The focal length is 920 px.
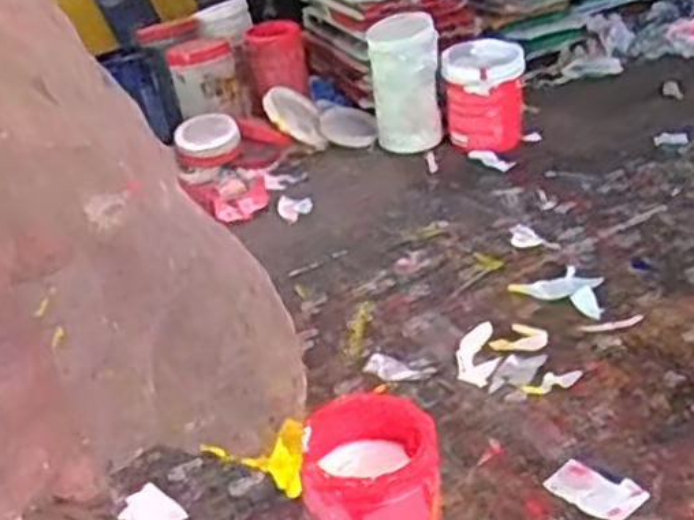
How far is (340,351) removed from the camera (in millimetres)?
946

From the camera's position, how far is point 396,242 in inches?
44.41

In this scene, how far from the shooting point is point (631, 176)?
1202mm

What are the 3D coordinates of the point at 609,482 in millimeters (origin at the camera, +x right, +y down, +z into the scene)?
(220, 187, 764)

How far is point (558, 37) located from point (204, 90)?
0.59m

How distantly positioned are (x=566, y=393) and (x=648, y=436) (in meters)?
0.09

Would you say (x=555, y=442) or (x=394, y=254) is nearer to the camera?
(x=555, y=442)

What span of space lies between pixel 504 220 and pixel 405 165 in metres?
0.20

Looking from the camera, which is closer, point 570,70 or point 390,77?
point 390,77

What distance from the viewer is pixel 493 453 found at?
0.81m

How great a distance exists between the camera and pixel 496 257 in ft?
3.53

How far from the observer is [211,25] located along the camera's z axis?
1.44 metres

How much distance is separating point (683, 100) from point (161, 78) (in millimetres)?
782

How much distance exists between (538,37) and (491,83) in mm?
316

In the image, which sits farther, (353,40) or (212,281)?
(353,40)

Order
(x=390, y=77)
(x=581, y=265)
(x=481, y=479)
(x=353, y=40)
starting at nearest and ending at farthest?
(x=481, y=479) → (x=581, y=265) → (x=390, y=77) → (x=353, y=40)

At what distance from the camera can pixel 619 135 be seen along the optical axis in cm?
130.7

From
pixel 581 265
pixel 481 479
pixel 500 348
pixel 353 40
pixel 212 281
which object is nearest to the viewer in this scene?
pixel 212 281

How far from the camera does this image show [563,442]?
0.81 meters

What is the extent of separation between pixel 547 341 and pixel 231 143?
22.21 inches

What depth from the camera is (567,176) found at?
3.988 feet

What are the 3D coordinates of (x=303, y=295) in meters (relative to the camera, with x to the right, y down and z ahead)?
(-0.049, 0.040, 1.042)

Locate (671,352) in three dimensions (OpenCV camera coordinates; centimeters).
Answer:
(32.0, 9.2, 90.4)
